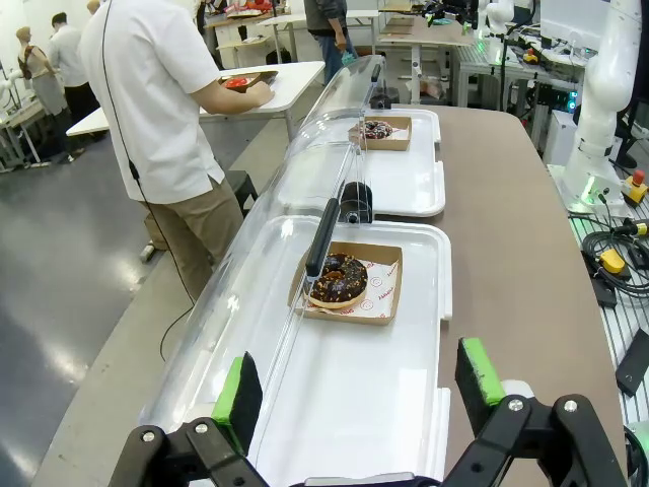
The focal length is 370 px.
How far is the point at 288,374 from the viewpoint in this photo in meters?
0.43

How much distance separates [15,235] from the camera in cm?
237.5

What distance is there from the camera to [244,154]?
2701 mm

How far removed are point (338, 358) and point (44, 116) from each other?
447.8 centimetres

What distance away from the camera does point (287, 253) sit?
0.34 meters

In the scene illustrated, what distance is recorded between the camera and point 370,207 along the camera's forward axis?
1.934 feet

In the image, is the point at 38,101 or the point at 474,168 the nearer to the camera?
the point at 474,168

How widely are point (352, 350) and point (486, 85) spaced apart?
8.402ft

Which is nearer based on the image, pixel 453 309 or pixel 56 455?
pixel 453 309

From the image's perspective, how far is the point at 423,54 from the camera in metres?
4.19

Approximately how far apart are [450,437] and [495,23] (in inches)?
99.22

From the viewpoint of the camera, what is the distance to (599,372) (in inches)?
14.67

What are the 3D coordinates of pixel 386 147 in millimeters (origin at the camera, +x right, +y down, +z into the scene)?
(141, -224, 794)

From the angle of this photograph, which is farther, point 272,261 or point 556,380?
point 556,380

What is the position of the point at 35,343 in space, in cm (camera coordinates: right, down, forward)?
(-162.6, 53.9, 157.2)

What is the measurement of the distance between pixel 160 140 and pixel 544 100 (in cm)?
215.7

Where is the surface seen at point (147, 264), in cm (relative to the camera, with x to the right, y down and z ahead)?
(-103.2, 9.5, 198.5)

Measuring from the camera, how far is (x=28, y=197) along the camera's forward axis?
2.85 m

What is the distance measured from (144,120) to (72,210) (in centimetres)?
238.5

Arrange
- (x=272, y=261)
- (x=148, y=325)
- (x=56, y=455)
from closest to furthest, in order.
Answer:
(x=272, y=261), (x=56, y=455), (x=148, y=325)

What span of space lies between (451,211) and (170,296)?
61.70 inches

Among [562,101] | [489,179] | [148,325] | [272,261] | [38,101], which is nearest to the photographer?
[272,261]

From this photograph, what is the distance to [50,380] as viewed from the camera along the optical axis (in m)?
1.40
